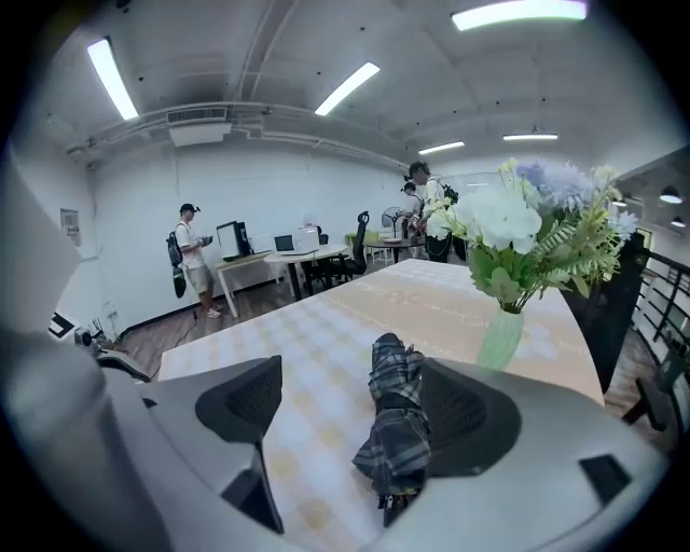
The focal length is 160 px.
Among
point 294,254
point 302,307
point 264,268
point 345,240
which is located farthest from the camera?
point 345,240

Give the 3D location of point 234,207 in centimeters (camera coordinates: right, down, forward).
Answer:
(-222.8, -139.8, 269.9)

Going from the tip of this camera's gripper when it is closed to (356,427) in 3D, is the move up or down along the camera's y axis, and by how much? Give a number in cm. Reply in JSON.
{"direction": "down", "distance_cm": 15.4}

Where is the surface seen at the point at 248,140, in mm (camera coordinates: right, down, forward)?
(-2031, -2831, 2451)

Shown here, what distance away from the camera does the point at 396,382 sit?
0.572 ft

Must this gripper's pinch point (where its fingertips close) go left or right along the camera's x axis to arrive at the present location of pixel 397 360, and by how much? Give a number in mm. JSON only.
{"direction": "right", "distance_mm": 75}

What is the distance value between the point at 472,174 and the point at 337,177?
4.331 meters

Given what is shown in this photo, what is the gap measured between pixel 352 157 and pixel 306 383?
519.8cm

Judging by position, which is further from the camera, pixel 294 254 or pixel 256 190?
pixel 256 190

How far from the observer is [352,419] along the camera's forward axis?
0.625 feet

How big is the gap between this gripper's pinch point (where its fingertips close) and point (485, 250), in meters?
0.187

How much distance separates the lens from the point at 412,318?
1.350ft

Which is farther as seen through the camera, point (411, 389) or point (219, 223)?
point (219, 223)

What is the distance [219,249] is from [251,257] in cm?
139.0

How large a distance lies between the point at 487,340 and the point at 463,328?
6.34 inches

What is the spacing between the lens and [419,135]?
4.040 m

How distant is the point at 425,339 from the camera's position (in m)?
0.331

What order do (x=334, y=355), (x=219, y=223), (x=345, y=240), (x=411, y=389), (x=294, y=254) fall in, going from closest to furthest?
1. (x=411, y=389)
2. (x=334, y=355)
3. (x=294, y=254)
4. (x=219, y=223)
5. (x=345, y=240)

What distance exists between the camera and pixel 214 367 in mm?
283

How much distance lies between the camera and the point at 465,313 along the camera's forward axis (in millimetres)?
395

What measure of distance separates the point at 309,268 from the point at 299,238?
956 millimetres

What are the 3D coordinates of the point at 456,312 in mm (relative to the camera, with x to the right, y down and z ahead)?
(309, 96, 407)

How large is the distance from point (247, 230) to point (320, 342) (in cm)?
343.1

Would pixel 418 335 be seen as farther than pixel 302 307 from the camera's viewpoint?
No

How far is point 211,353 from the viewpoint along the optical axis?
325 millimetres

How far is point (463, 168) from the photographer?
13.502 feet

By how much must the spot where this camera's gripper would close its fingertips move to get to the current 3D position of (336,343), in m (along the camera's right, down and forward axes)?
(-0.017, 0.094, 0.245)
